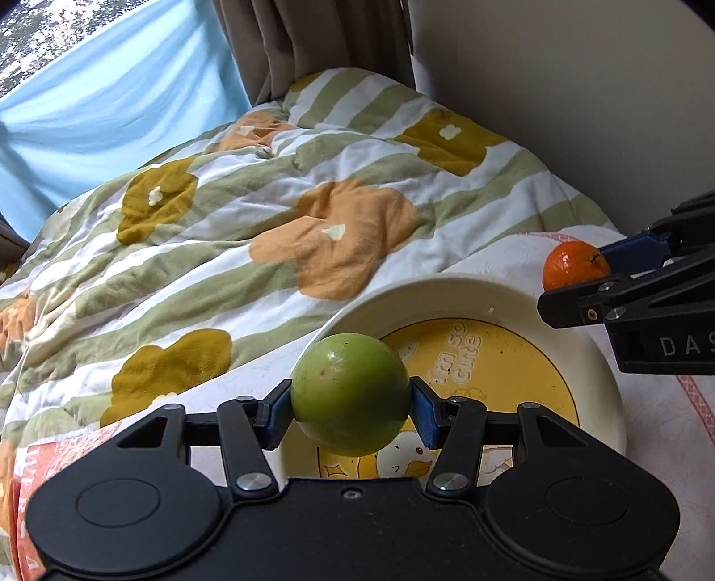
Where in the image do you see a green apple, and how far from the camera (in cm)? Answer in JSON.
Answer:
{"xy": [351, 393], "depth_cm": 11.6}

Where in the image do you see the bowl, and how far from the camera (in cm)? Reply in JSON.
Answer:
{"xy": [452, 295], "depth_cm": 21.1}

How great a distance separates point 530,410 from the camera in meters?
0.091

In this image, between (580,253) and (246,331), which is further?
(246,331)

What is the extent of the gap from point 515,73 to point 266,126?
28.07 inches

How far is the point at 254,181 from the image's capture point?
1.973 ft

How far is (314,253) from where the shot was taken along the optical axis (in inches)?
20.39

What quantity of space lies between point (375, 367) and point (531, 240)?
0.236m

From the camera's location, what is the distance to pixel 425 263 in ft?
1.639

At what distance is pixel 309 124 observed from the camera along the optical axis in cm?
81.3

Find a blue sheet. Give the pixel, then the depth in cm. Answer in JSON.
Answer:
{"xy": [112, 107], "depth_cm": 81.5}

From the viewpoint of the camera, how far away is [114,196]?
0.706 m

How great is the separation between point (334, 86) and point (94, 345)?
86.6 cm

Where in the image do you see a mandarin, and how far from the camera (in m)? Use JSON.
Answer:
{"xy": [574, 268], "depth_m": 0.127}

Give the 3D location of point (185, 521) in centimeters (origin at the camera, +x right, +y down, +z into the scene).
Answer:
(-3.0, 3.8, 4.6)

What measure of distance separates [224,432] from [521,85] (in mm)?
982

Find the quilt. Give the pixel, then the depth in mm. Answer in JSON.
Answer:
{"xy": [268, 215], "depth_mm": 591}

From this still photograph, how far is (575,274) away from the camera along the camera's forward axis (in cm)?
12.6

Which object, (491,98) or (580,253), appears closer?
(580,253)

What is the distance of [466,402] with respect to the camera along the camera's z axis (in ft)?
0.341

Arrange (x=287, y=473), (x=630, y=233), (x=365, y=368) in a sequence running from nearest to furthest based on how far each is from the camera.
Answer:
(x=365, y=368) → (x=287, y=473) → (x=630, y=233)

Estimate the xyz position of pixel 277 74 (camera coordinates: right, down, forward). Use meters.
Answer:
(-0.230, -0.724, 0.818)
